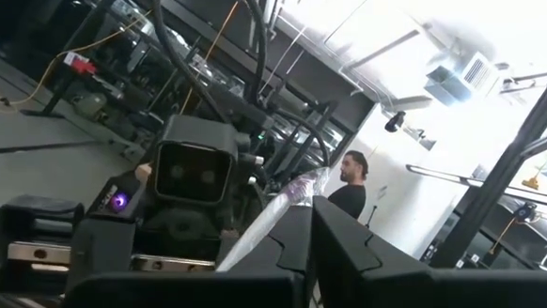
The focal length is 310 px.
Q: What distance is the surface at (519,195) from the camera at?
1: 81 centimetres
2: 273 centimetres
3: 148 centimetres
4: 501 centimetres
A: 2
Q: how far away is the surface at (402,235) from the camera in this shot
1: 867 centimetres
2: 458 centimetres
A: 2
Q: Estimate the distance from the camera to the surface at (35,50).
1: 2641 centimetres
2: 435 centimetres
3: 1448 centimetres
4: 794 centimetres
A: 2
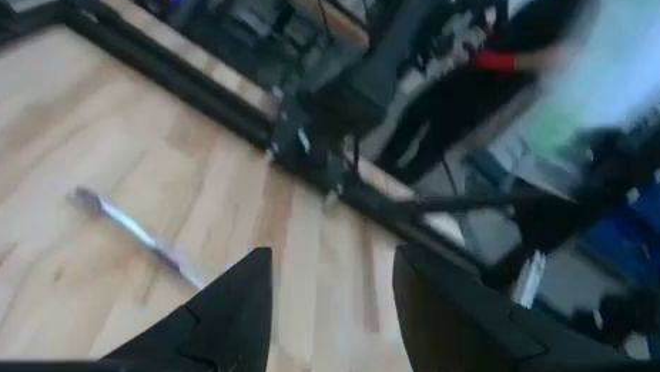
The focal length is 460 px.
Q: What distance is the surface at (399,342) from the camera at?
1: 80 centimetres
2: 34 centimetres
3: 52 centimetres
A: 3
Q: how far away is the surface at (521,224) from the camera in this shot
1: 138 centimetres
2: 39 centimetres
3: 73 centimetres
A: 3
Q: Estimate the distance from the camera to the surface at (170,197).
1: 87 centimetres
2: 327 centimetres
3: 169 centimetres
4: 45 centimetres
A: 4
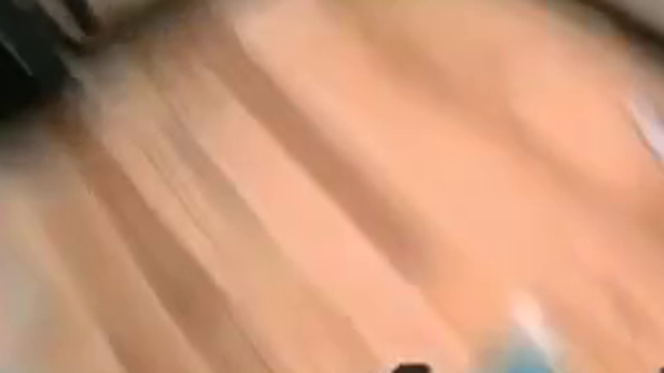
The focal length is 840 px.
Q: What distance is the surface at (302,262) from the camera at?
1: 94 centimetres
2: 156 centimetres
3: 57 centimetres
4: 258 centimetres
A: 3
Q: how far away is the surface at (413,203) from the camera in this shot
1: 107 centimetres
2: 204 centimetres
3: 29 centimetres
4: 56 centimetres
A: 4
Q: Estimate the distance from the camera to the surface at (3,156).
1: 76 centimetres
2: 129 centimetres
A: 1
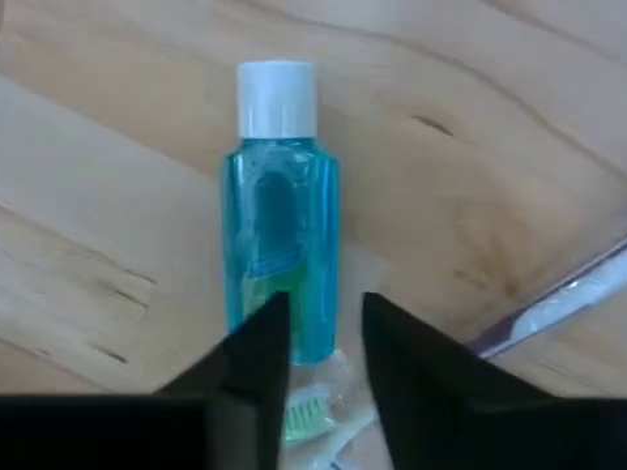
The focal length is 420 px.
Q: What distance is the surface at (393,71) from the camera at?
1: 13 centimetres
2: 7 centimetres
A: 1
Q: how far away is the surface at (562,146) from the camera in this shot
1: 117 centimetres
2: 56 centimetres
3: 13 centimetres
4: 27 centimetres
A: 3
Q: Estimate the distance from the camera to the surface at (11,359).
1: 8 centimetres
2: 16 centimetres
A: 2
